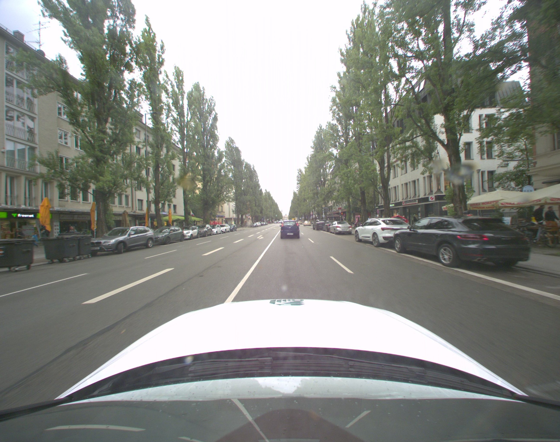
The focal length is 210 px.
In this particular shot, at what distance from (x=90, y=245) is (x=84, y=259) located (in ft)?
2.74

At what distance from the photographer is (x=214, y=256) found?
9.57 meters

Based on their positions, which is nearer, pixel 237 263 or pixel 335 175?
pixel 237 263

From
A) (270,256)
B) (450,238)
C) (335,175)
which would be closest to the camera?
(450,238)

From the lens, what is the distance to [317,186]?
68878mm

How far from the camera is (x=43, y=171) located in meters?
20.0

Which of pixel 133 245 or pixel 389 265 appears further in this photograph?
pixel 133 245

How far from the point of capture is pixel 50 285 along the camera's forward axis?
5836mm

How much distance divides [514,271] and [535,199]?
6.57 m

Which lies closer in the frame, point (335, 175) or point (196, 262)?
point (196, 262)

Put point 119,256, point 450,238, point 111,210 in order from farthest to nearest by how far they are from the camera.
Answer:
point 111,210
point 119,256
point 450,238

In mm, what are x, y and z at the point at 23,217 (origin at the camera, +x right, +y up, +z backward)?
(-22935, 222, -18465)

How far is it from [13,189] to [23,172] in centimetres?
167

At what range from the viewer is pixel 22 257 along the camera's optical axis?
28.4ft

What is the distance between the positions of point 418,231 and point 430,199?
20.5 metres

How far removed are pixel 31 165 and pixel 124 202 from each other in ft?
37.9

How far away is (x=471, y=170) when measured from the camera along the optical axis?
79.4 ft

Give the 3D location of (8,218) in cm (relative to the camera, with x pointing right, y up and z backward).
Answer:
(-2303, 14, -1752)

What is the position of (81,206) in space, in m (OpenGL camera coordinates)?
(-23.14, 1.54, -23.95)

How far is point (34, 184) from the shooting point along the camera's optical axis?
64.5 ft

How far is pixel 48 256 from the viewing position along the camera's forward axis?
1269 centimetres

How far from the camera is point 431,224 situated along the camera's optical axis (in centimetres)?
753

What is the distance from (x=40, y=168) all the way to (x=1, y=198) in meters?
4.00
